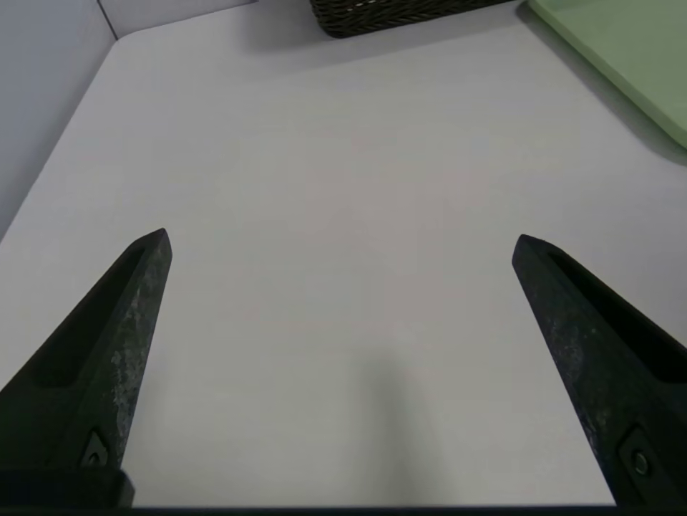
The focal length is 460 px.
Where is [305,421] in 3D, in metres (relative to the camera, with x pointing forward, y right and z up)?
(0.187, -0.016, -0.067)

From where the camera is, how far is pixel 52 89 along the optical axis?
1.336ft

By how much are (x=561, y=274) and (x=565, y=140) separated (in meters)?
0.21

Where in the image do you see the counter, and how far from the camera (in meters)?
[341, 143], 0.314 meters

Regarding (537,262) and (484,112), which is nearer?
(537,262)

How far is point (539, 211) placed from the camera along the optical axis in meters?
0.25

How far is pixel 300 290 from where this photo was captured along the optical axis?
0.768 feet

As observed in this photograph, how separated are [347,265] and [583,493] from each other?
0.14 metres

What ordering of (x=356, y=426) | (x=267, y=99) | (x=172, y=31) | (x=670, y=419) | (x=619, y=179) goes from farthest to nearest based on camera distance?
1. (x=172, y=31)
2. (x=267, y=99)
3. (x=619, y=179)
4. (x=356, y=426)
5. (x=670, y=419)

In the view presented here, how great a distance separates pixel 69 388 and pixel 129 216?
253mm

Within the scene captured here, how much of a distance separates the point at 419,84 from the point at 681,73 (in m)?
0.16

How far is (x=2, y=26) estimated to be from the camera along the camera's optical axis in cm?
34.8

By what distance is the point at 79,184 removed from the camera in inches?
13.05

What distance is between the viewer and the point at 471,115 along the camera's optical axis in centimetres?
31.3

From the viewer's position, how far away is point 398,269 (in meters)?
0.23

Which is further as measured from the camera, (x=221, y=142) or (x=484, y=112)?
(x=221, y=142)

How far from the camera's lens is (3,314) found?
25.1 centimetres

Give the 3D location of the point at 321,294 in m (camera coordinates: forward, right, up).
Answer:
(0.230, -0.011, -0.018)
